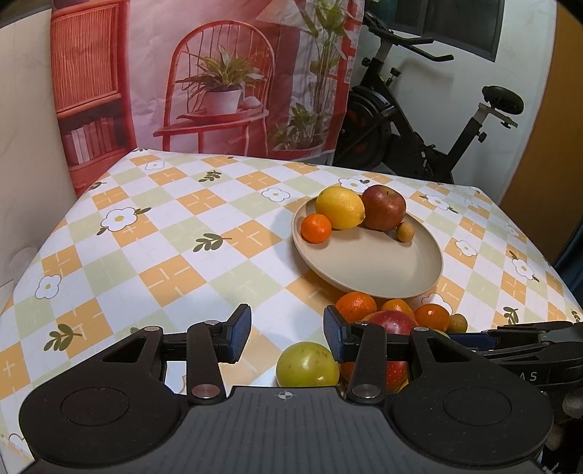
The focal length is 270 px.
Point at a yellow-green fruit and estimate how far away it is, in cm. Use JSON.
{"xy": [341, 204], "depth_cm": 32.6}
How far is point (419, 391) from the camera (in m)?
0.056
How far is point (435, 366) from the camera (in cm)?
6.5
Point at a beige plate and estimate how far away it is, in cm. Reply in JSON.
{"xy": [359, 259], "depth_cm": 32.1}
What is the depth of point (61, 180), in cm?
67.1
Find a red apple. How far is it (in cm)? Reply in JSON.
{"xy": [385, 206], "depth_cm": 33.4}
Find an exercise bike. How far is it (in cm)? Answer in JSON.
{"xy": [367, 142], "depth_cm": 133.7}
